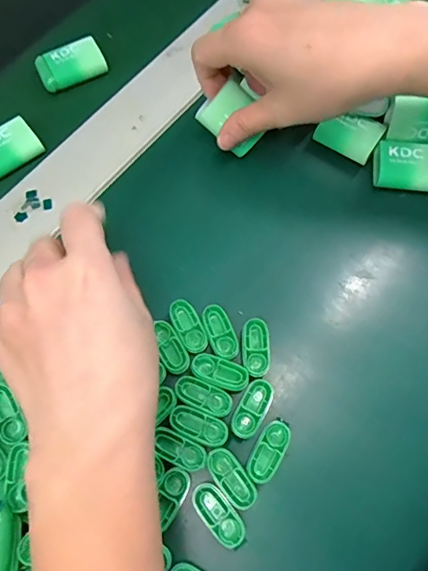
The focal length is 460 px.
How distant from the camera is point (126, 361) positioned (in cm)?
19.9

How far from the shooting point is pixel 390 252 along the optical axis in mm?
336

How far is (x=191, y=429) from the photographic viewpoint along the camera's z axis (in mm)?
258

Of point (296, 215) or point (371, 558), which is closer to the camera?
point (371, 558)

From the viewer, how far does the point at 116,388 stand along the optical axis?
0.634 feet

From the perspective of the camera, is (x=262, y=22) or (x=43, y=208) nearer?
(x=262, y=22)

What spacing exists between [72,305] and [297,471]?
205mm

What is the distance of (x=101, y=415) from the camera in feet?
0.619

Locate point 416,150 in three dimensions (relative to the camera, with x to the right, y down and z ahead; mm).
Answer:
(138, -92, 311)

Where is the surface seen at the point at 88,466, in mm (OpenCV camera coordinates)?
(-50, 73, 184)

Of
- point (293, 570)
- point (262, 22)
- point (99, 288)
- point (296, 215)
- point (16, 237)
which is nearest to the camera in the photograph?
point (99, 288)

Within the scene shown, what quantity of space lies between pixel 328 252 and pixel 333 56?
0.481ft

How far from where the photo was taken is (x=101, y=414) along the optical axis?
0.619 feet

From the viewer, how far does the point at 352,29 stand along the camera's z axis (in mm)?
230

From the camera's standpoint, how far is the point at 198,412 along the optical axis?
261 millimetres

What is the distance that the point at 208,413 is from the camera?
0.855 ft

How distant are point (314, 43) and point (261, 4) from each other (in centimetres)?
3.8

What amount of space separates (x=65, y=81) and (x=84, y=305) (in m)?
0.235

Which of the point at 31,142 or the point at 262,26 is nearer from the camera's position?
the point at 262,26

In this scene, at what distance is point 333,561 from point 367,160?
0.859ft

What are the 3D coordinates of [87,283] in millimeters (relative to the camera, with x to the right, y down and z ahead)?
(-56, -1, 202)

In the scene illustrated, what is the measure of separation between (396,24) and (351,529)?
0.963 feet

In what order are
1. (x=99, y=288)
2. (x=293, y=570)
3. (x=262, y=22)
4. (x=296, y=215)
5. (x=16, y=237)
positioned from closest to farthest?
(x=99, y=288) < (x=262, y=22) < (x=293, y=570) < (x=16, y=237) < (x=296, y=215)
